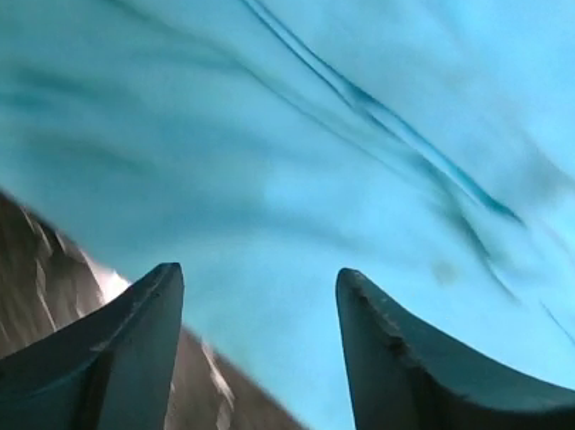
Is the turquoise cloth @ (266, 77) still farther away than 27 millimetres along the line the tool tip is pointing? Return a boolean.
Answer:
true
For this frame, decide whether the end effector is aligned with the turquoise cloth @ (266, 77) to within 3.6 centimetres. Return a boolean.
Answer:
true
